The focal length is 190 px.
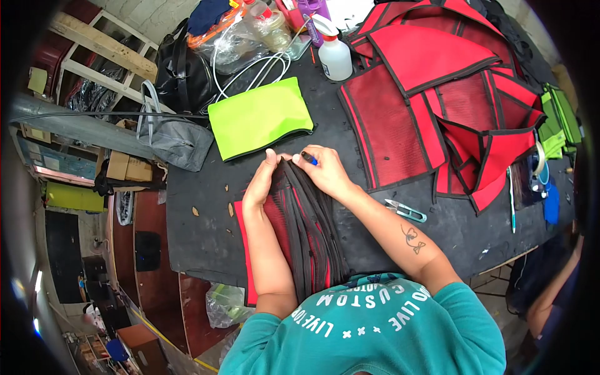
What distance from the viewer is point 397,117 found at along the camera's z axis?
35.4cm

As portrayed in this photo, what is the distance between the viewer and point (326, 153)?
1.029 feet

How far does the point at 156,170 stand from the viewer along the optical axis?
94.6cm

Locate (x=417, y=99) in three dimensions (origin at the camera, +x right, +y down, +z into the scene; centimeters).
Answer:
(24.4, -17.6, 30.1)

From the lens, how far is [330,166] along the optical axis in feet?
1.02

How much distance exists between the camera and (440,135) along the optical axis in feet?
0.93

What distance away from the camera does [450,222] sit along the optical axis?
328 millimetres

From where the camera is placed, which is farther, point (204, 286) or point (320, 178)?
point (204, 286)

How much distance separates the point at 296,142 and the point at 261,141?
8.7 centimetres

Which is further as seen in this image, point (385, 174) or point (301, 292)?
point (385, 174)

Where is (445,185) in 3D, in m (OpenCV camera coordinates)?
(0.338, -0.002, 0.340)

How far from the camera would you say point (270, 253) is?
0.35 meters

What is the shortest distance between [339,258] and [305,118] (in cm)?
33.1

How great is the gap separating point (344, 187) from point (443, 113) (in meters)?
0.27

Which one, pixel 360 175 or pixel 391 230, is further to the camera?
pixel 360 175

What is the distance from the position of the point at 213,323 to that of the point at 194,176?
893 mm

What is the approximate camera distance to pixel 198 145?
507mm

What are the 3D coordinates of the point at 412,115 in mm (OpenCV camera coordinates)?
(239, -145, 323)

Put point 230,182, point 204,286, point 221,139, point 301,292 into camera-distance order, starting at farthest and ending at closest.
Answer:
point 204,286
point 230,182
point 221,139
point 301,292

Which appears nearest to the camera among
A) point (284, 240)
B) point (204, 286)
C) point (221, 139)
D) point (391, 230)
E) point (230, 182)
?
point (391, 230)

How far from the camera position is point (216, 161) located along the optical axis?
54.5 centimetres

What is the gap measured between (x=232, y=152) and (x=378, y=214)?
36.9 centimetres

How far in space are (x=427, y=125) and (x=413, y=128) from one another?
3.7 centimetres
